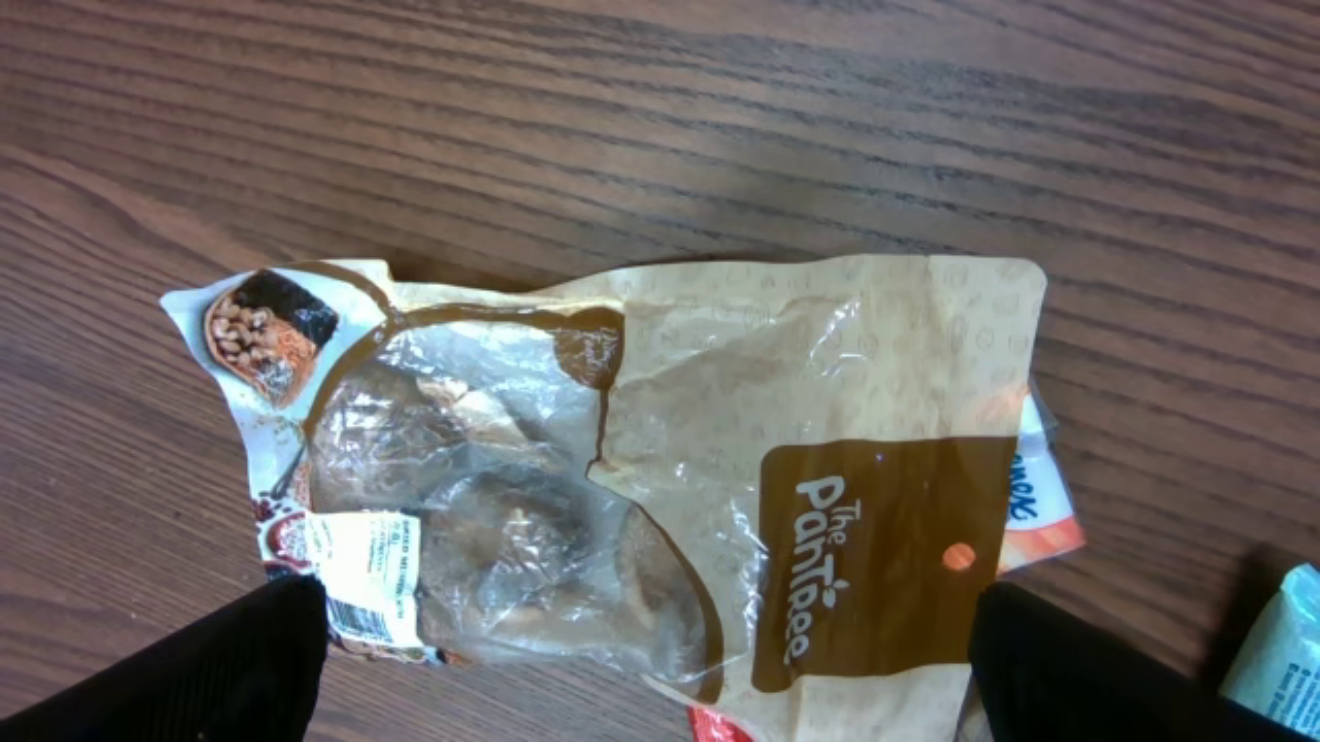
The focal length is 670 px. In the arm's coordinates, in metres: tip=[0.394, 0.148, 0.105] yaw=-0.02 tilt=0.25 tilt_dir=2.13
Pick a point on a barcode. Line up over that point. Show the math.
Barcode: at (355, 621)
Going straight down, the gripper lands at: (696, 448)
Gap right in the picture ≈ -0.107 m
Gap up in the picture ≈ -0.068 m
Picture right, in the arm's axes = (cos(yaw), sin(yaw)) = (cos(-0.02), sin(-0.02)) = (1.000, -0.020)
Picture up, in the arm's axes = (-sin(yaw), cos(yaw)) = (0.020, 1.000)
Move = gap right * picture right + gap up * picture up = -0.107 * (1.000, -0.020) + (-0.068) * (0.020, 1.000) = (-0.108, -0.066) m
New position = tip + move = (0.394, 0.148) + (-0.108, -0.066) = (0.286, 0.082) m
Length of the move = sqrt((-0.108)^2 + (-0.066)^2) = 0.127 m
Lined up to begin with (within 0.02 m)? 0.127 >= 0.02, so no
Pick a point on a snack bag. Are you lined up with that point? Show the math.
Snack bag: at (648, 470)
Going straight down, the gripper lands at: (696, 448)
Gap right in the picture ≈ -0.013 m
Gap up in the picture ≈ -0.008 m
Picture right, in the arm's axes = (cos(yaw), sin(yaw)) = (cos(-0.02), sin(-0.02)) = (1.000, -0.020)
Picture up, in the arm's axes = (-sin(yaw), cos(yaw)) = (0.020, 1.000)
Move = gap right * picture right + gap up * picture up = -0.013 * (1.000, -0.020) + (-0.008) * (0.020, 1.000) = (-0.013, -0.008) m
New position = tip + move = (0.394, 0.148) + (-0.013, -0.008) = (0.381, 0.140) m
Length of the move = sqrt((-0.013)^2 + (-0.008)^2) = 0.015 m
Lined up (within 0.02 m)? 0.015 < 0.02, so yes
